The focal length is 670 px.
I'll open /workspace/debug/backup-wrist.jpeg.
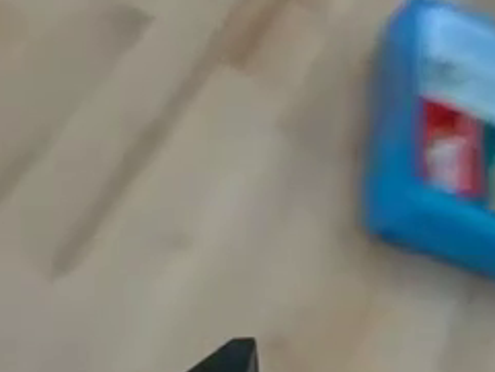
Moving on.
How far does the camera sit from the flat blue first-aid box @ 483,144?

~39.0 cm

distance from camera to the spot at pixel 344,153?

~44.1 cm

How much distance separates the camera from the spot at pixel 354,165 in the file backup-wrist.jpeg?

~43.7 cm

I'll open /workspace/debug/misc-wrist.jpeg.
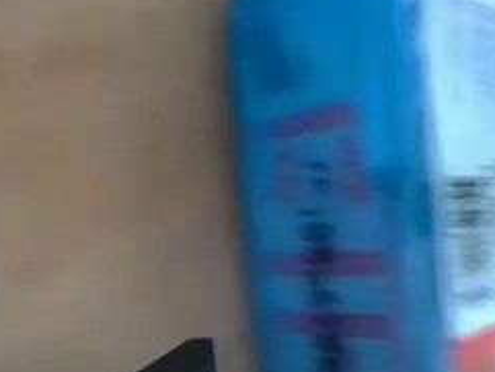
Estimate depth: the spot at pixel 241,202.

~19.0 cm

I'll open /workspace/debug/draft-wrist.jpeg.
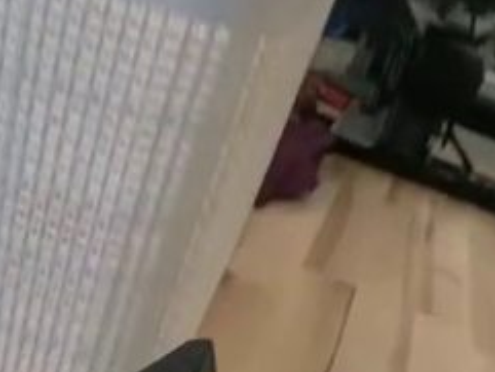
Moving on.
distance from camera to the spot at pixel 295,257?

~49.3 cm

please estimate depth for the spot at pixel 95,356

~20.9 cm

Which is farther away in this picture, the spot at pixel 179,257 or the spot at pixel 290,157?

The spot at pixel 290,157

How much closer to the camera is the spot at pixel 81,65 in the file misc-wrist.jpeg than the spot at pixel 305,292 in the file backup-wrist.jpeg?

21.5 cm

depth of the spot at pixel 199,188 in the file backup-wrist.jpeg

~38.9 cm

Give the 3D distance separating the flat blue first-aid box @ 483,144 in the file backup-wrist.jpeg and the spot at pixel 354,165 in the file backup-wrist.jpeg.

~8.6 cm

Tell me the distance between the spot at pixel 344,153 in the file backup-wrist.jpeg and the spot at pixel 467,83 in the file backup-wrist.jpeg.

~9.0 cm

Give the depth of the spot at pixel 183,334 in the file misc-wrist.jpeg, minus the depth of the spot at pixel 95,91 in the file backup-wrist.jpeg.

-22.7 cm

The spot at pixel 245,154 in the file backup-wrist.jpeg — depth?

~41.2 cm

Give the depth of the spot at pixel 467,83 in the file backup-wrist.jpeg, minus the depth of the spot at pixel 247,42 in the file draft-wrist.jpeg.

24.7 cm

